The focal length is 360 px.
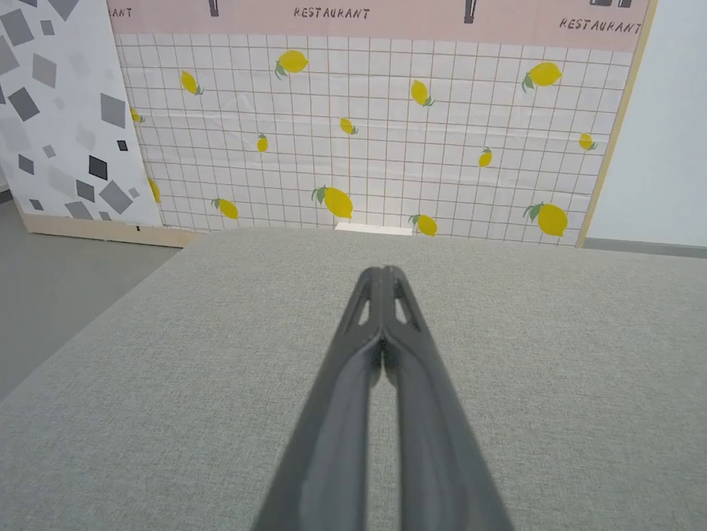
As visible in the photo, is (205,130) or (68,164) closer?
(205,130)

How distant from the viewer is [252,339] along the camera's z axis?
340 mm

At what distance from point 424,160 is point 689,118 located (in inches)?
28.79

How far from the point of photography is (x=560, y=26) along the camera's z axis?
723 millimetres

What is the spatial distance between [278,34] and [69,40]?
55.6 cm

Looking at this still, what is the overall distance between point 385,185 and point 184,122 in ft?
1.871

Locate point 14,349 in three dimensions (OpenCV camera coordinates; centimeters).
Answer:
(-79.0, 19.7, 85.6)

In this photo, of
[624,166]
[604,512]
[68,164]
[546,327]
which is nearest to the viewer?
[604,512]

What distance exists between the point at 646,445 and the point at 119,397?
39.0cm

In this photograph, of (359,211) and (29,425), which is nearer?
(29,425)

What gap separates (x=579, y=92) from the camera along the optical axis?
777 mm

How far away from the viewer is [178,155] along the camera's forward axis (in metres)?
1.041

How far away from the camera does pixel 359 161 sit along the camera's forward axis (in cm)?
95.4

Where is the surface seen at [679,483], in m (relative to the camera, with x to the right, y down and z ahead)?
(0.204, 0.137, 0.211)

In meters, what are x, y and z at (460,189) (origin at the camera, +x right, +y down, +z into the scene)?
(0.285, -0.204, 0.943)

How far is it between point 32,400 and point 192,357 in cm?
12.7

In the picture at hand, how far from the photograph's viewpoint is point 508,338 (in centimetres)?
31.7

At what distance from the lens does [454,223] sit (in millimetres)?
995

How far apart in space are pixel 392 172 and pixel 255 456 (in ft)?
2.681

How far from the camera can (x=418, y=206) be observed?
3.244 feet

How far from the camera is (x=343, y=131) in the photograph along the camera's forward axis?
3.018 ft

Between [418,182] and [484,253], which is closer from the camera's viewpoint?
[484,253]

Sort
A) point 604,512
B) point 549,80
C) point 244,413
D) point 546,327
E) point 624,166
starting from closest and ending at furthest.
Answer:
1. point 604,512
2. point 244,413
3. point 546,327
4. point 549,80
5. point 624,166
